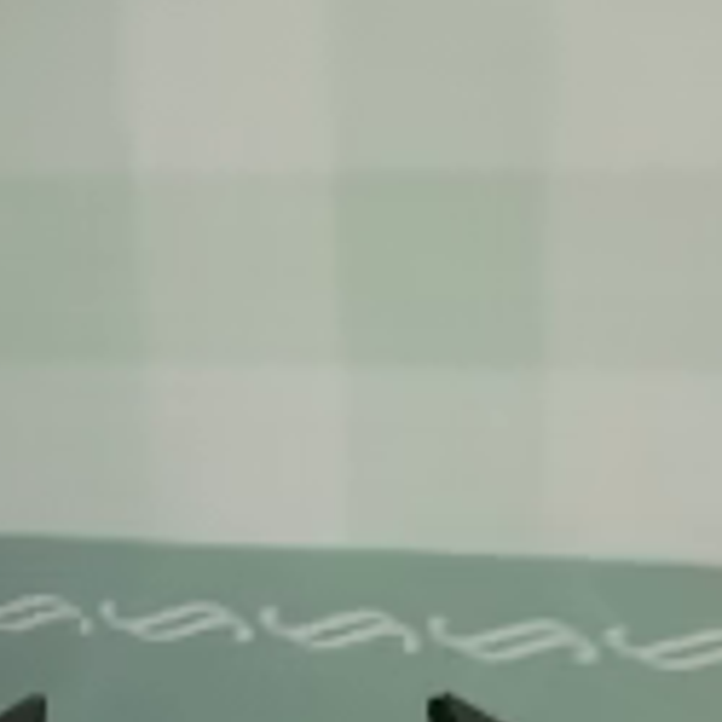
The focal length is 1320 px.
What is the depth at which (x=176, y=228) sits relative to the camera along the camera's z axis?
0.28m

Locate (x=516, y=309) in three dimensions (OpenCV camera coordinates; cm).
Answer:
(3.1, -1.0, 27.6)

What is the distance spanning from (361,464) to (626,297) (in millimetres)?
63

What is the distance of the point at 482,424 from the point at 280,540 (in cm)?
5.0

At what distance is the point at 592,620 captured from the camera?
11.17 inches

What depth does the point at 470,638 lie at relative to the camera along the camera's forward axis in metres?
0.29

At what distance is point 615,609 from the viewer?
28.3 centimetres

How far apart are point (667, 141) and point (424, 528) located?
91 millimetres

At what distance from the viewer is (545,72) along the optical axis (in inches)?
10.61

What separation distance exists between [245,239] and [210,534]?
2.53 inches

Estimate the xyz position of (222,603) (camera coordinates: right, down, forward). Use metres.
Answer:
(-0.030, 0.054, 0.289)

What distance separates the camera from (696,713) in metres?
0.28

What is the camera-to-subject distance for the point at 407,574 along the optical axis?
0.28 m

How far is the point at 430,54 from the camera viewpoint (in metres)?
0.27

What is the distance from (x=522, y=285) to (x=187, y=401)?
74mm

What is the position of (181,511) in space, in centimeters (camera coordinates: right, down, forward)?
(-3.9, 3.3, 28.6)

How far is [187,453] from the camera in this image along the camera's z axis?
0.933ft

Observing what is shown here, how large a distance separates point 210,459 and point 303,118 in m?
0.07
